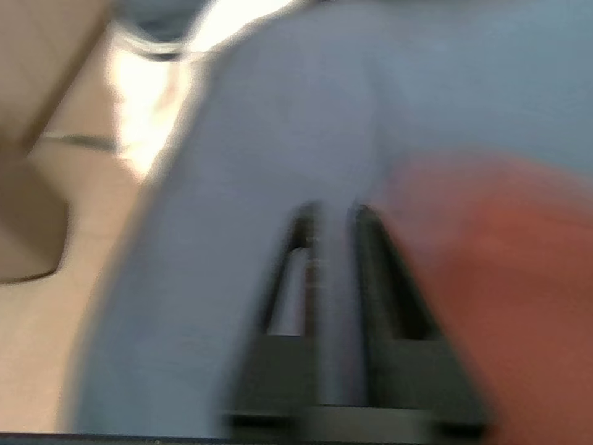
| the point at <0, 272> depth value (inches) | 37.0 |
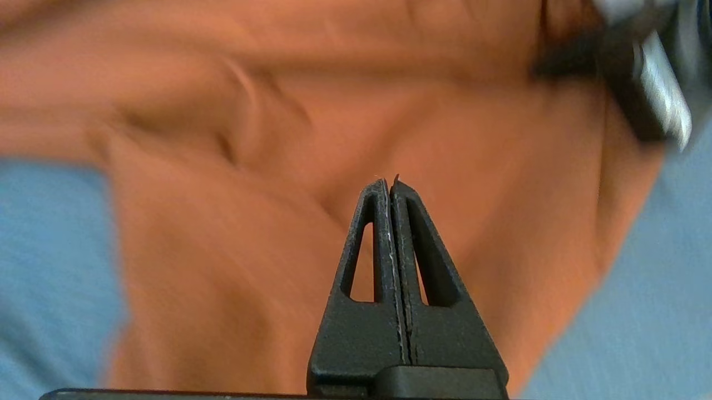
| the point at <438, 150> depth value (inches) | 8.8 |
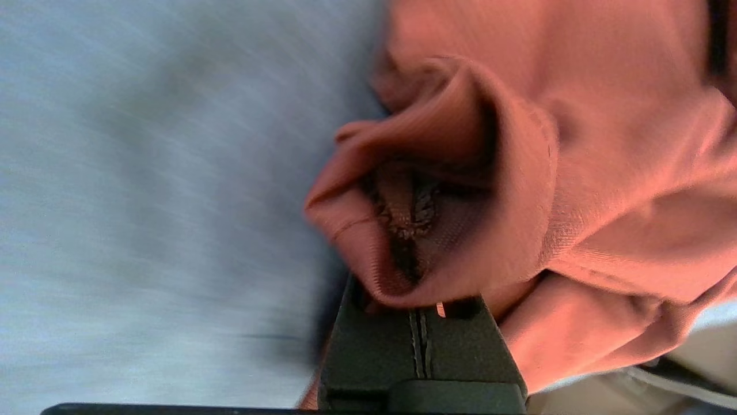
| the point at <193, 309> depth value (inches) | 5.4 |
